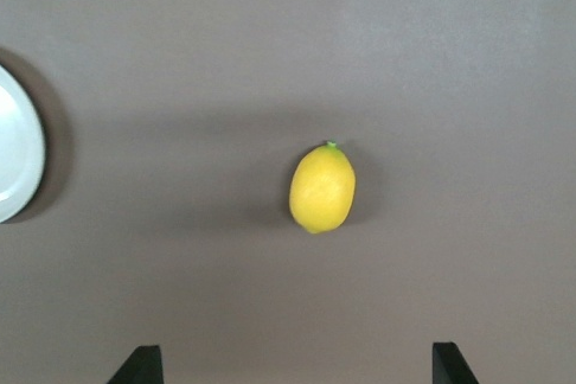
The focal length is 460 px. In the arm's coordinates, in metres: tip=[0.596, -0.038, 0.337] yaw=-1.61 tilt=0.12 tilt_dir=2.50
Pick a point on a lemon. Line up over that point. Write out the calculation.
Lemon: pixel (321, 192)
Going straight down, the gripper lands at: (334, 185)
Offset right in the image: about -0.012 m
Offset up in the image: about -0.006 m
Image right, in the arm's axes = (cos(yaw), sin(yaw)) = (cos(-1.61), sin(-1.61)) = (-0.039, -0.999)
Image up, in the arm's axes = (-sin(yaw), cos(yaw)) = (0.999, -0.039)
Move = offset right * image right + offset up * image up = -0.012 * (-0.039, -0.999) + (-0.006) * (0.999, -0.039) = (-0.006, 0.012) m
Target = tip + move = (0.596, -0.038) + (-0.006, 0.012) = (0.590, -0.026) m
Length of the move = sqrt((-0.006)^2 + 0.012^2) = 0.013 m
Already lined up (within 0.02 m)? 0.013 < 0.02, so yes
